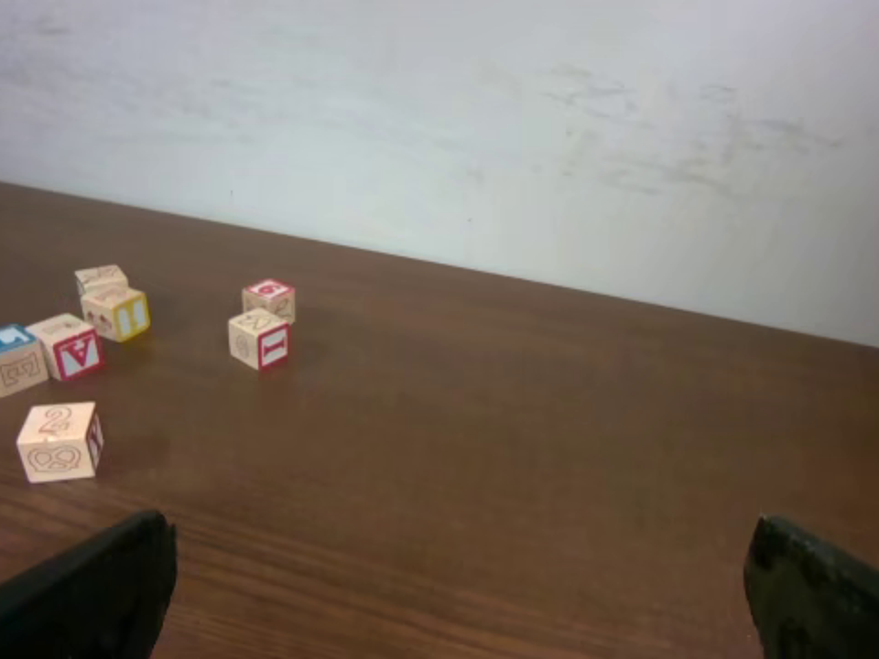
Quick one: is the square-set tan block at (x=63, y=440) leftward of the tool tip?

yes

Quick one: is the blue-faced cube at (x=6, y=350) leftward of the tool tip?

yes

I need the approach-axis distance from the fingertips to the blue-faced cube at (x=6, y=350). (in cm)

24.6 cm

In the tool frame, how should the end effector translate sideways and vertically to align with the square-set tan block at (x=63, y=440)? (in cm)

20.4 cm to the left, 10.7 cm down

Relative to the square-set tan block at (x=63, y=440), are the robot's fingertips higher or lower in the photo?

lower

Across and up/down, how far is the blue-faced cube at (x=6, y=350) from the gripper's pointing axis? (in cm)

27.6 cm to the left, 9.0 cm down

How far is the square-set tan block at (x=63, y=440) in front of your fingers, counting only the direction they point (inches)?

7.0 in

